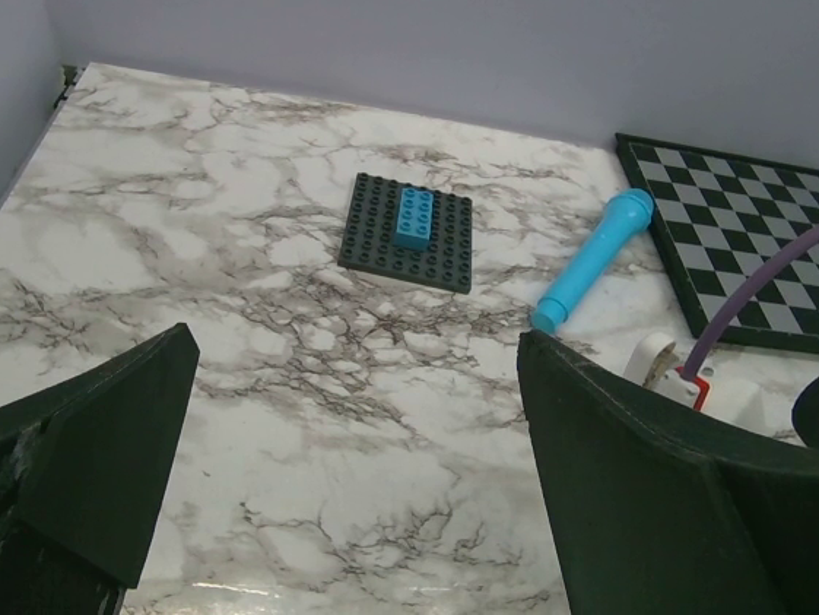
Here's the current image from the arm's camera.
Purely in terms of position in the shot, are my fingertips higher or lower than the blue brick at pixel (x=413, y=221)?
lower
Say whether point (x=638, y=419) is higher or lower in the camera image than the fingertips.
lower
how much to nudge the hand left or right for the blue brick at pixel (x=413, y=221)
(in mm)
right: 41 millimeters
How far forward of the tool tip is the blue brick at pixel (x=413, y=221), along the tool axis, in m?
0.308 meters
